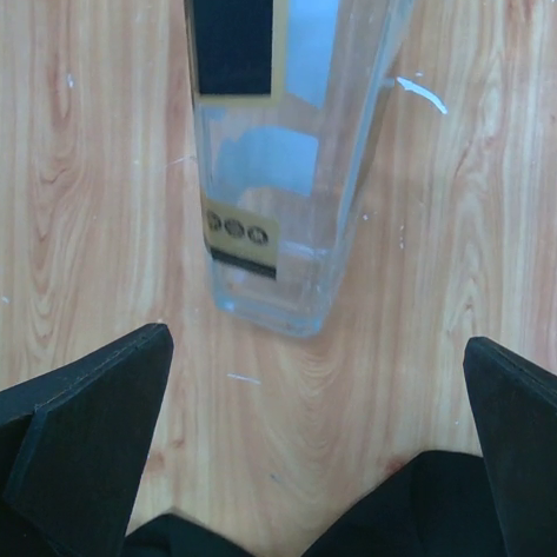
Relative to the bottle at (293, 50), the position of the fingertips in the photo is lower.
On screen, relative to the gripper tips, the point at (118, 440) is lower.
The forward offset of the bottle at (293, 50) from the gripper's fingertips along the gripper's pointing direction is 65 mm.
